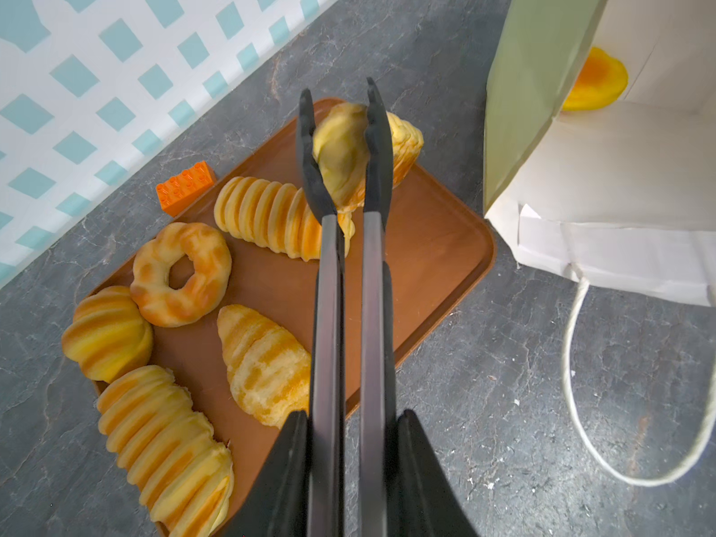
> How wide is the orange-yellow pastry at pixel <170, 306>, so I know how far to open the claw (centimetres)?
roughly 10.3 centimeters
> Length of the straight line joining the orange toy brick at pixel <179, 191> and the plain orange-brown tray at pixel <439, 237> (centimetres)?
Somewhere around 28.7 centimeters.
